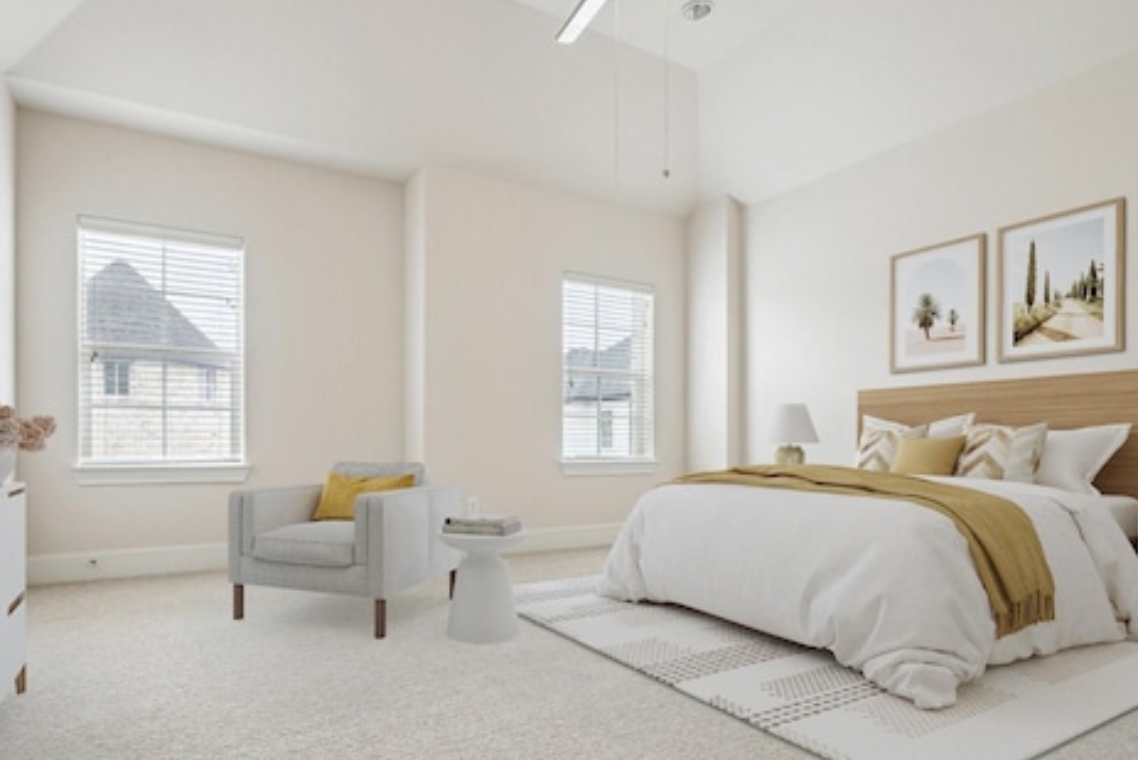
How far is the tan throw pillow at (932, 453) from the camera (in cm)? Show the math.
Edges: (894, 456), (960, 456)
True span ≈ 36.8 cm
Apparent span = 960 − 894 = 66 px
Focal length ≈ 700 px
Depth = focal length × true span / apparent span = 700 × 36.8 / 66 = 390.3 cm
